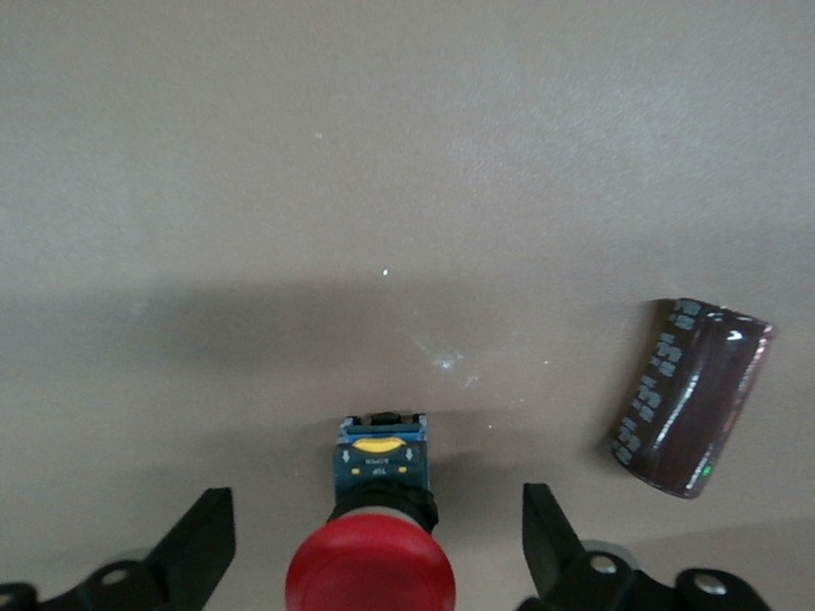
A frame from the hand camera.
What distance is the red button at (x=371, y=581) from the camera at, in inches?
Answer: 4.2 inches
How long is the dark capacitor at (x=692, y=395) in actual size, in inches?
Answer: 2.5 inches
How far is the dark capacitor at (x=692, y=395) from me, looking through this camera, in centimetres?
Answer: 16.1 centimetres
